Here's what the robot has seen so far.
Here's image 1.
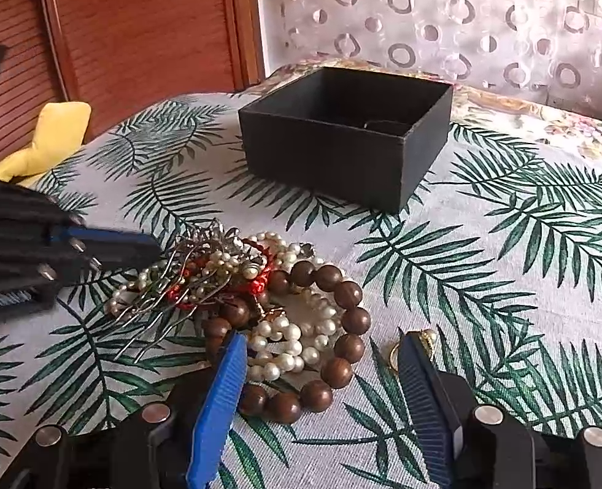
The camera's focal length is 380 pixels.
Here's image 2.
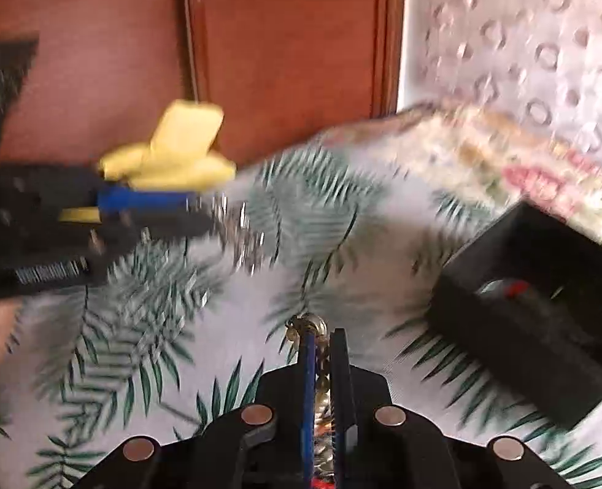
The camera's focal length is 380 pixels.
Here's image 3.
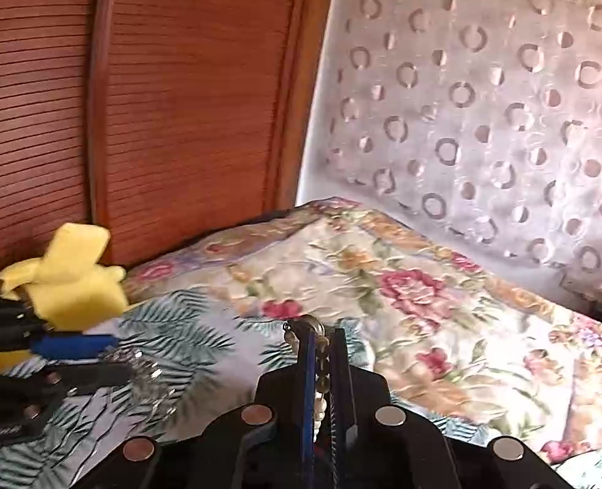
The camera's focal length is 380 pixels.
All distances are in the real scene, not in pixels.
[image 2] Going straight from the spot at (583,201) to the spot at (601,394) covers 100.9 cm.
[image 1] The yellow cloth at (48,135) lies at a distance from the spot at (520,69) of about 204.6 cm.
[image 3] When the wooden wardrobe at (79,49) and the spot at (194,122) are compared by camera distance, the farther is the spot at (194,122).
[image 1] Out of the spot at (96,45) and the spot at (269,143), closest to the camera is the spot at (269,143).
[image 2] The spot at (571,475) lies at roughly 14.5 cm from the camera.
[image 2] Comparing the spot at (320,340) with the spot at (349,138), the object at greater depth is the spot at (349,138).
